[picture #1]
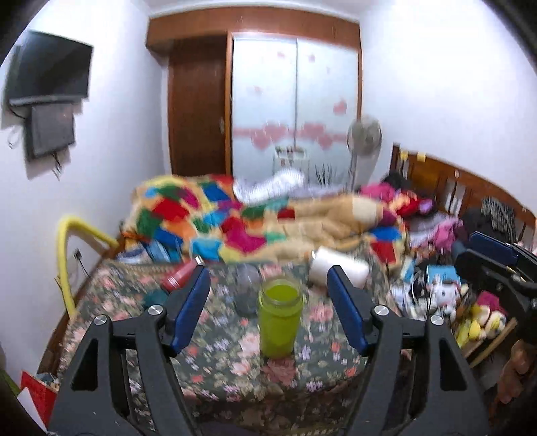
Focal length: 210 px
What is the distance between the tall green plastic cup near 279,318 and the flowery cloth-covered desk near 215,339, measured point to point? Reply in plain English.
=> The real-world distance between the tall green plastic cup near 279,318 and the flowery cloth-covered desk near 215,339 is approximately 196 millimeters.
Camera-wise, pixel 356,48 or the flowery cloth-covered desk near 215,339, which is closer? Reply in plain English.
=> Comparing how far pixel 356,48 and the flowery cloth-covered desk near 215,339 are from the camera, the nearer is the flowery cloth-covered desk near 215,339.
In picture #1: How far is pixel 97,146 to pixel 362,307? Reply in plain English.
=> The vector from pixel 97,146 to pixel 362,307 has a length of 1885 millimeters.
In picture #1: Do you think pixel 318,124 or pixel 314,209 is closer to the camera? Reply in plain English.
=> Of pixel 318,124 and pixel 314,209, nearest the camera position is pixel 314,209.
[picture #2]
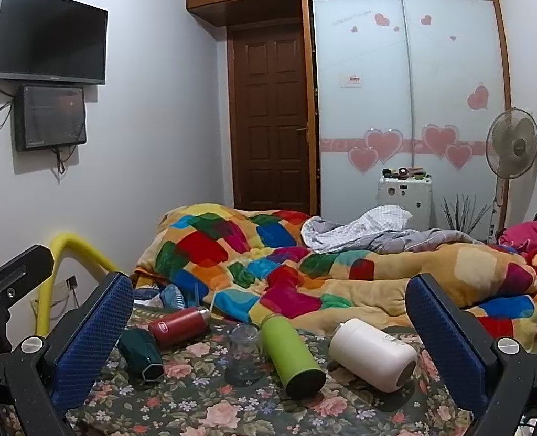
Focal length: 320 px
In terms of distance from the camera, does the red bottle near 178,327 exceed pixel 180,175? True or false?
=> false
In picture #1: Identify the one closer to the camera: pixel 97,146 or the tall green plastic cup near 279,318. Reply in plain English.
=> Of the tall green plastic cup near 279,318 and pixel 97,146, the one nearer the lens is the tall green plastic cup near 279,318.
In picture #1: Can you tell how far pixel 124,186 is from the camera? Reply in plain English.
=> Along the camera's viewing axis, pixel 124,186 is 1659 millimeters out.
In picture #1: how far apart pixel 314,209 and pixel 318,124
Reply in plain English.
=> The Euclidean distance from pixel 314,209 to pixel 318,124 measures 1640 millimeters.
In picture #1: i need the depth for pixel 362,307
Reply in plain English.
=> Pixel 362,307 appears at a camera distance of 73 millimeters.
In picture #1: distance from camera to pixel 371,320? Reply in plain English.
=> The distance between the lens and pixel 371,320 is 65 millimeters.
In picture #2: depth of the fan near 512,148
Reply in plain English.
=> Relative to the camera, the fan near 512,148 sits at a depth of 1482 millimeters.
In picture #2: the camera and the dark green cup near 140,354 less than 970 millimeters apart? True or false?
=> true
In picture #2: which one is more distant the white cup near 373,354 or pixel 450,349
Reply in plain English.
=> Looking at the white cup near 373,354 and pixel 450,349, the one further back is the white cup near 373,354.
